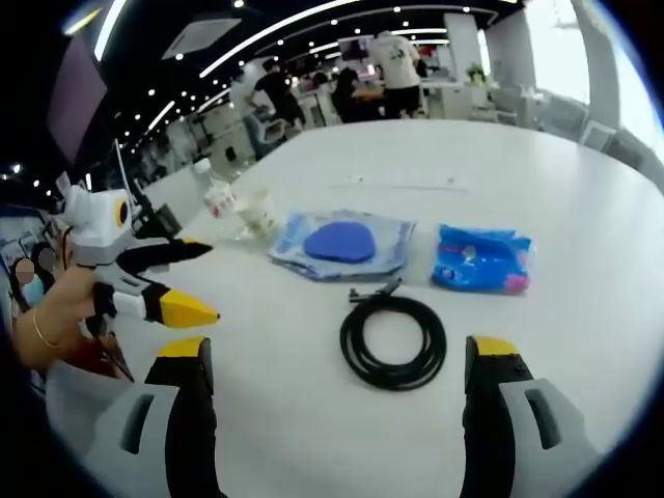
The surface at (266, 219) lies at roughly 14 in from the camera.
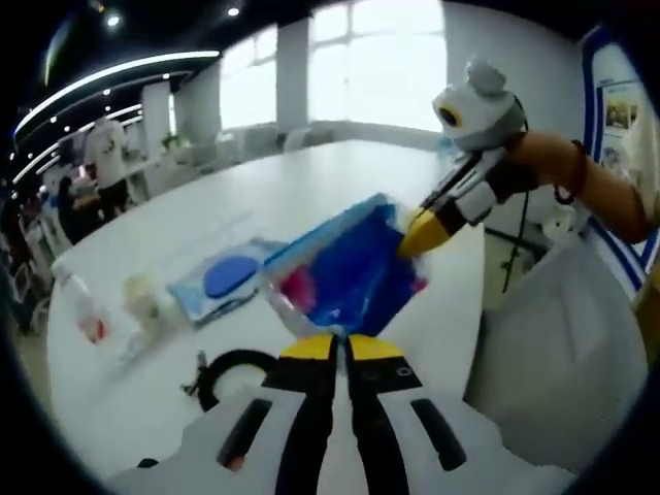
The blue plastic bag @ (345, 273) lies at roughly 6 in from the camera.
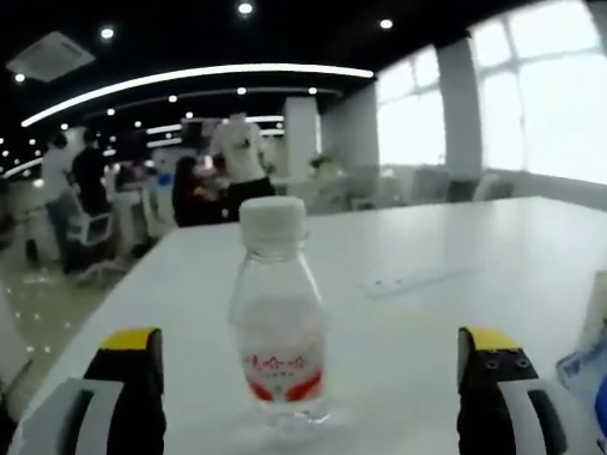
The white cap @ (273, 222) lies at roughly 4 in from the camera.
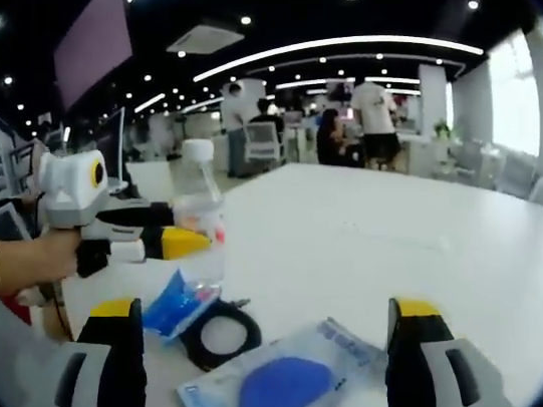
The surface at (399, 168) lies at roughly 100 in from the camera.
